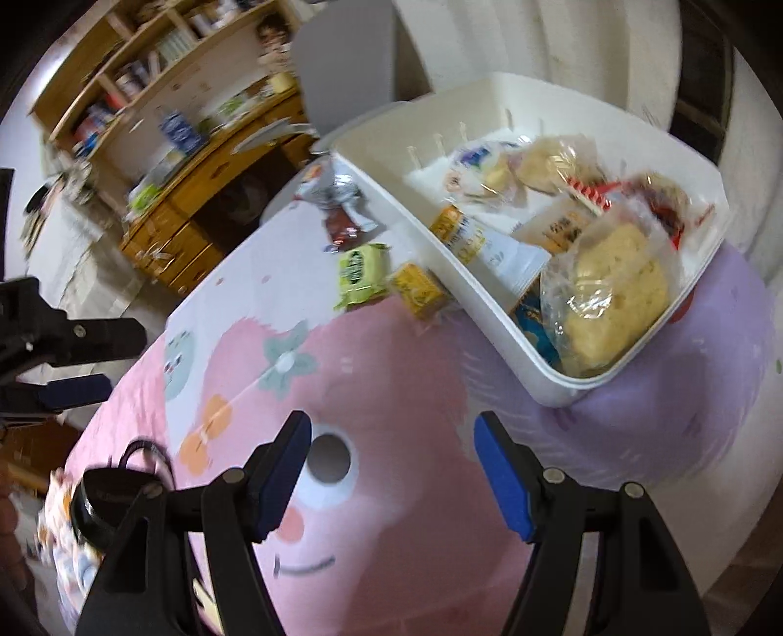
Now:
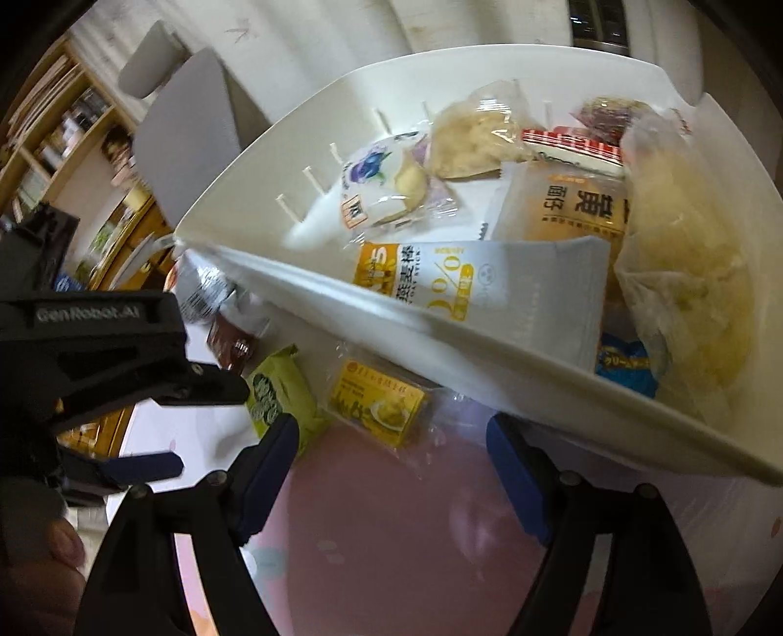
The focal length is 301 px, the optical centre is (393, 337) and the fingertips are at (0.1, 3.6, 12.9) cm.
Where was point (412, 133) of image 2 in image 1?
[514, 145]
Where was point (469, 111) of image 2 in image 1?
[554, 149]
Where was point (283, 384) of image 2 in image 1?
[369, 262]
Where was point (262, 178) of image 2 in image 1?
[403, 130]
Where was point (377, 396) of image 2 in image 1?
[417, 285]
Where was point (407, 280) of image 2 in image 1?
[457, 233]
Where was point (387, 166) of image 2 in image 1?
[486, 163]
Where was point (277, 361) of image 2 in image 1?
[370, 249]
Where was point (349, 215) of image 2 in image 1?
[450, 182]
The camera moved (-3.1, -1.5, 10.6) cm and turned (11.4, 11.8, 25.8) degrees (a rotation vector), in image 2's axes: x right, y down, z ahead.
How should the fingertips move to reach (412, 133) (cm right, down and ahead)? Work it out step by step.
Match in image 1: (514, 145)
Lens distortion: too large to triangulate
Depth ≈ 19.6 cm
Right of the camera ≈ 1.5 cm
Down from the camera ≈ -15.9 cm
Offset = (right, down, depth) - fingertips = (1.5, -15.9, 19.6) - (0.1, 3.6, 12.9) = (1.4, -19.5, 6.7) cm
Between the fingers? no
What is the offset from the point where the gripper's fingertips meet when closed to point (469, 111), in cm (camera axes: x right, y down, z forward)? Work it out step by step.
Match in image 1: (554, 149)
Lens distortion: too large to triangulate
Depth ≈ 16.2 cm
Right of the camera ≈ 5.3 cm
Down from the camera ≈ -15.8 cm
Offset = (right, down, depth) - fingertips = (5.3, -15.8, 16.2) - (0.1, 3.6, 12.9) = (5.2, -19.4, 3.3) cm
Between the fingers? no
